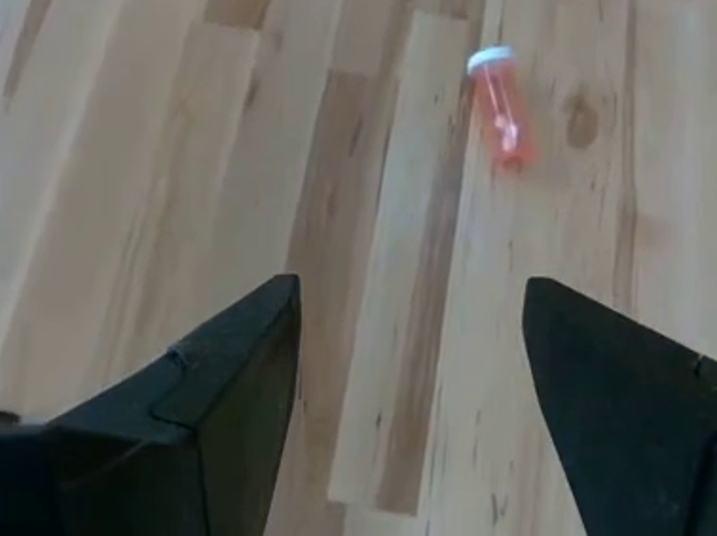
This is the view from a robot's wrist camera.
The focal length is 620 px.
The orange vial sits 26 cm from the gripper's fingertips.
